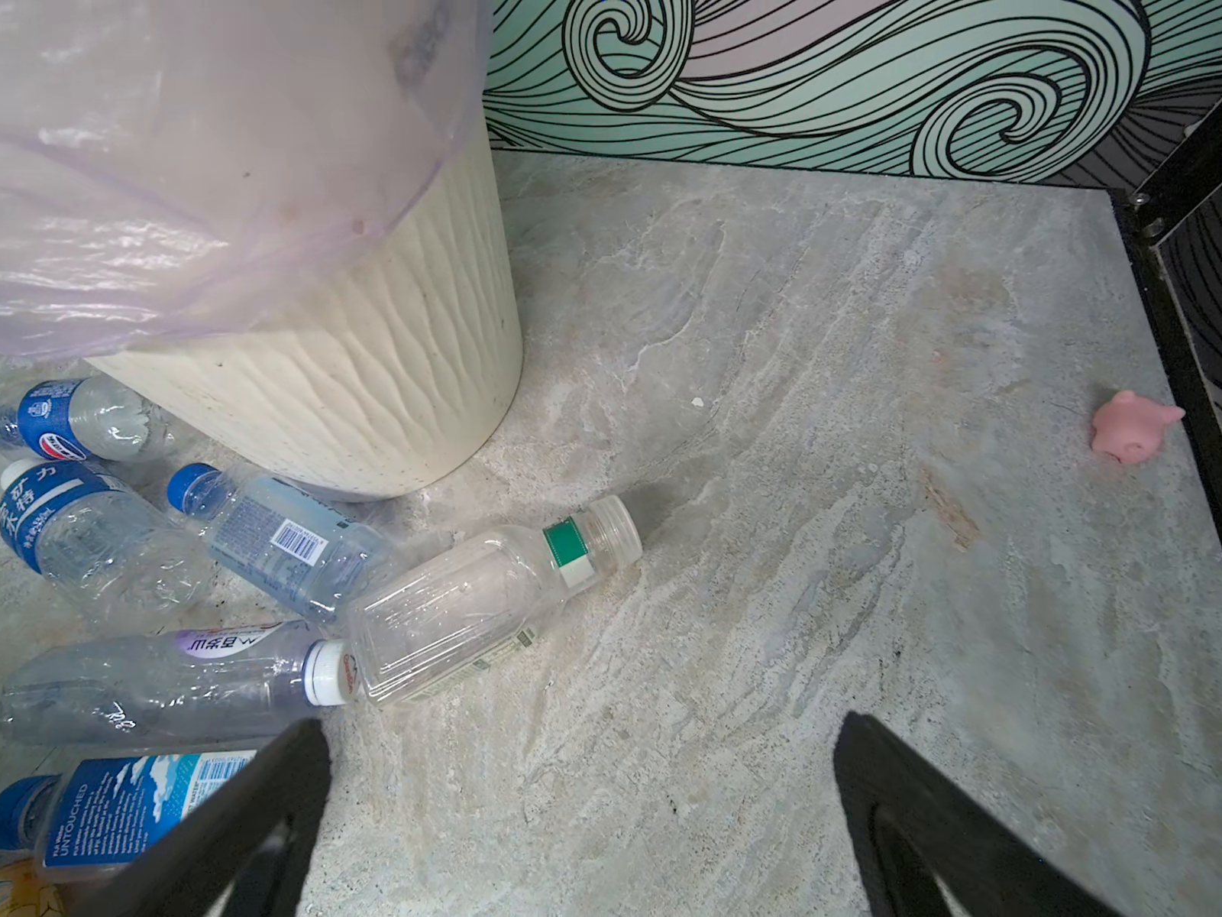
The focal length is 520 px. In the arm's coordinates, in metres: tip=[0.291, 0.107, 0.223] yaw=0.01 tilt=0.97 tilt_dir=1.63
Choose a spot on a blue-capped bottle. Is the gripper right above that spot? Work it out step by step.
Blue-capped bottle: at (271, 533)
Going straight down, the gripper lands at: (602, 750)
Error right in the image ≈ -0.187 m
Error up in the image ≈ 0.104 m
Image right, in the arm's axes = (cos(yaw), sin(yaw)) = (cos(0.01), sin(0.01)) = (1.000, 0.010)
Image up, in the arm's axes = (-sin(yaw), cos(yaw)) = (-0.010, 1.000)
Move = error right · image right + error up · image up = -0.187 · (1.000, 0.010) + 0.104 · (-0.010, 1.000) = (-0.188, 0.102) m
Target = tip + move = (0.291, 0.107) + (-0.188, 0.102) = (0.103, 0.209) m
Length of the move = √((-0.188)² + 0.102²) = 0.214 m
Lined up (within 0.02 m)? 0.214 ≥ 0.02, so no
